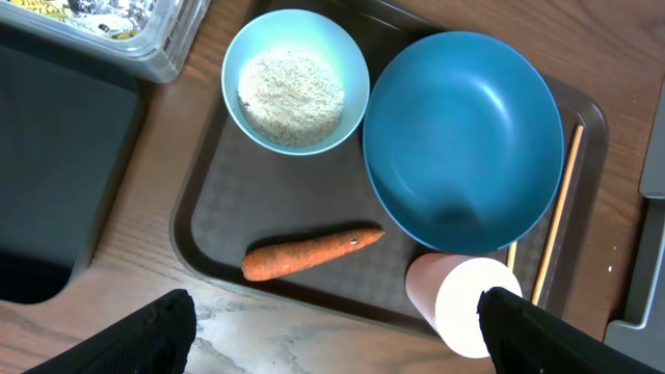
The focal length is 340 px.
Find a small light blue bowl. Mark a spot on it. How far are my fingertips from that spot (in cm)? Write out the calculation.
Where the fingertips would meet: at (331, 307), depth: about 9.5 cm
Small light blue bowl: at (298, 29), depth: about 28.9 cm
Forward = object depth - fingertip depth = 28.9 - 9.5 = 19.4 cm
Right of the fingertips: about -3.0 cm
Down from the fingertips: about -17.0 cm
Straight-line distance = sqrt(forward^2 + right^2 + down^2) = sqrt(19.4^2 + (-3.0)^2 + (-17.0)^2) = 26.0 cm
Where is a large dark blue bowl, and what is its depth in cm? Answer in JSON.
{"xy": [462, 131], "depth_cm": 35.0}
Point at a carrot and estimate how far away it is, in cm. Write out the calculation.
Pixel: (273, 261)
Opposite edges: (242, 269), (382, 234)
Size in pixels = sqrt((382 - 242)^2 + (269 - 234)^2) = 144 px
Real size: about 13.0 cm
Depth = focal length * real size / size in pixels = 340 * 13.0 / 144 = 30.7 cm
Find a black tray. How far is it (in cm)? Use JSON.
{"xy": [262, 195], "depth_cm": 30.9}
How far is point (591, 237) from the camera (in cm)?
38.4
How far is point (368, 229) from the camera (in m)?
0.32
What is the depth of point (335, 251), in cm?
30.0
